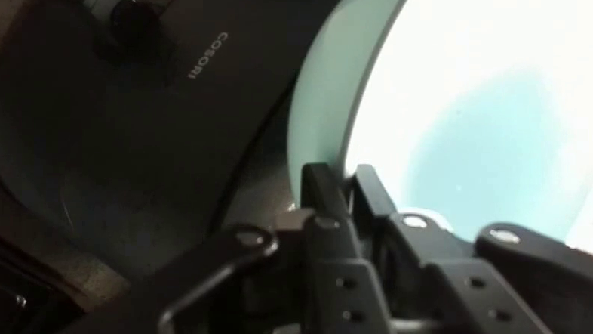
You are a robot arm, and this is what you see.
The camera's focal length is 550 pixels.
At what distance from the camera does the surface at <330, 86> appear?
17.6 cm
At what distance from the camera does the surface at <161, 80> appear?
31.6 cm
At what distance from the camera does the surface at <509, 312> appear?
9.6 cm
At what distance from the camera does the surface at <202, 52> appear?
31.6 cm
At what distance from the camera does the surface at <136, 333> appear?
9.1 cm
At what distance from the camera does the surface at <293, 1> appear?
31.4 cm
